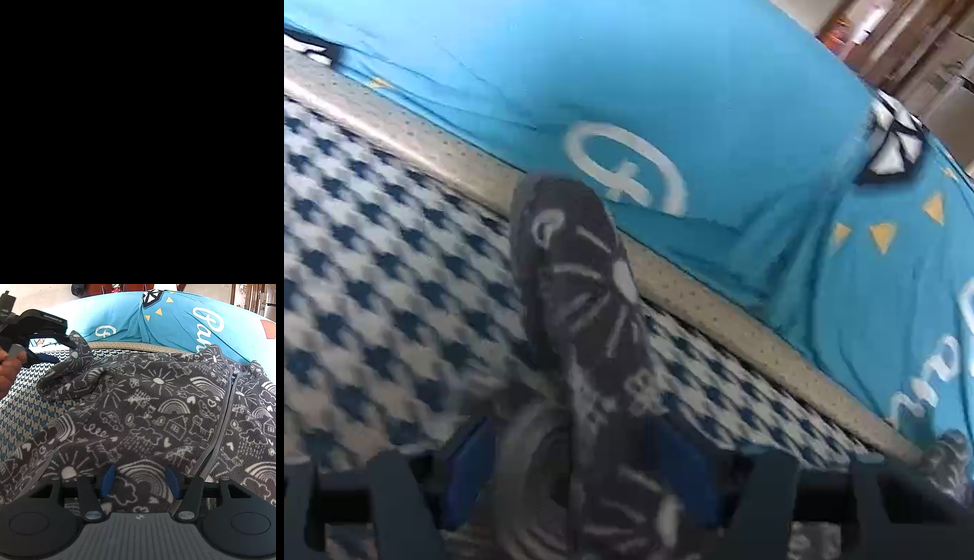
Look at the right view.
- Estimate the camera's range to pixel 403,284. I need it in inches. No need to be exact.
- 9 inches
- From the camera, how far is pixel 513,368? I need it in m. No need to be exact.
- 0.22 meters
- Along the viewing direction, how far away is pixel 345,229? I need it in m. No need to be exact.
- 0.22 meters
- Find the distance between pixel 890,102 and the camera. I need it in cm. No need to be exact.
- 31 centimeters
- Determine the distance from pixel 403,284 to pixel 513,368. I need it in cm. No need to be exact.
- 6 centimeters
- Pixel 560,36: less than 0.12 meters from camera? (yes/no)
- no
